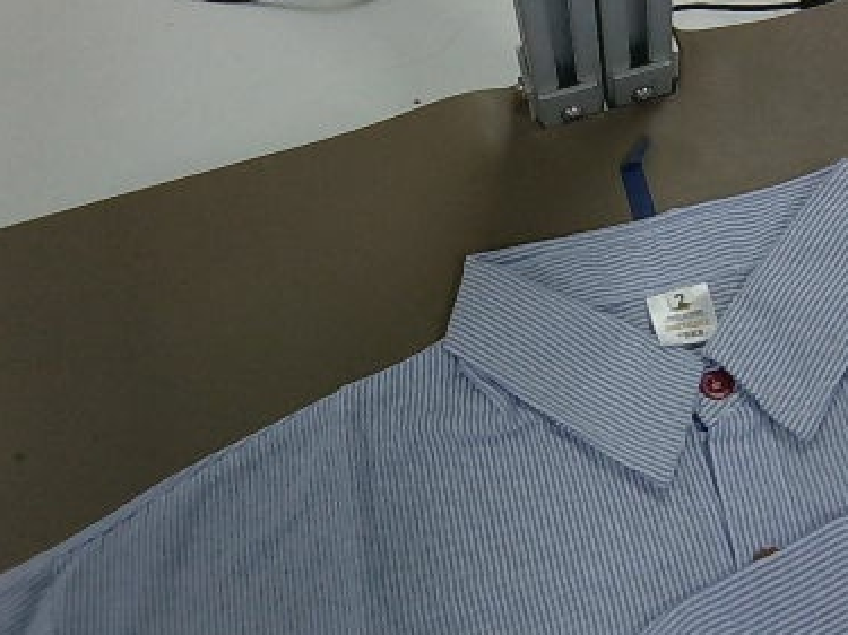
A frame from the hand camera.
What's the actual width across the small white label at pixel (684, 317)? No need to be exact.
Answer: 1 inch.
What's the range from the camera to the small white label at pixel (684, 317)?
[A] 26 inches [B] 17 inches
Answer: B
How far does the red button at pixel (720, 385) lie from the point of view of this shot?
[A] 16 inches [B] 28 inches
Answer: A
